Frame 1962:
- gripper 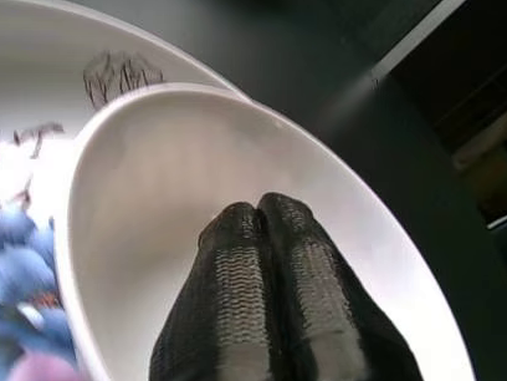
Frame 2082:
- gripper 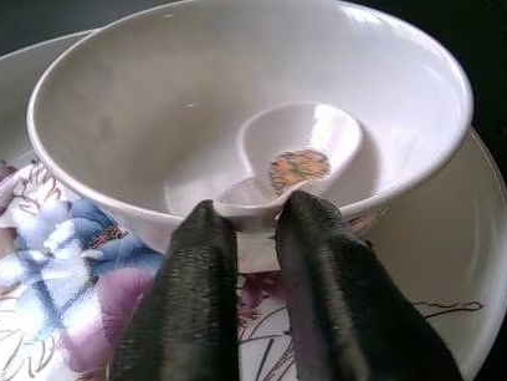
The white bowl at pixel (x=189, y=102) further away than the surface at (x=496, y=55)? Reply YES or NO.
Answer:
NO.
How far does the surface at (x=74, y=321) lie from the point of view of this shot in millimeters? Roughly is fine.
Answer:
147 mm.
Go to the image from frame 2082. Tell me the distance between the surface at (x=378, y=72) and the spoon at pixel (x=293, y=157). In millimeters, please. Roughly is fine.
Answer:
42 mm.
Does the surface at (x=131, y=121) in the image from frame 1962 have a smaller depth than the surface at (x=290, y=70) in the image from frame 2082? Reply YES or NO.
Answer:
YES.
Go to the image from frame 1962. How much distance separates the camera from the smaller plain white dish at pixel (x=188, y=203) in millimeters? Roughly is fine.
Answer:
167 mm.
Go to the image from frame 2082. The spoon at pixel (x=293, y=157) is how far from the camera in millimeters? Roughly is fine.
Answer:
180 mm.
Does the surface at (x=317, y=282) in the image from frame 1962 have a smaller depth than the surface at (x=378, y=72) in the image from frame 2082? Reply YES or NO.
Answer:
YES.
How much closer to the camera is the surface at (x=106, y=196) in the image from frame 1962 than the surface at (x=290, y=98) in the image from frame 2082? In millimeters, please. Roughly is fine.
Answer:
67 mm.
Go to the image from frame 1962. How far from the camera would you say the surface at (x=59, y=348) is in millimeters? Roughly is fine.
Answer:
129 mm.
